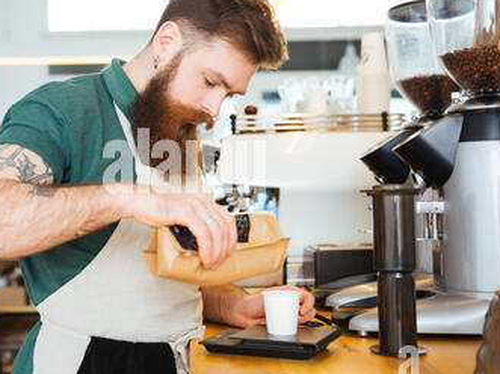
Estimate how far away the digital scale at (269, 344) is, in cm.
99.5
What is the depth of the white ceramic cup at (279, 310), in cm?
103.7
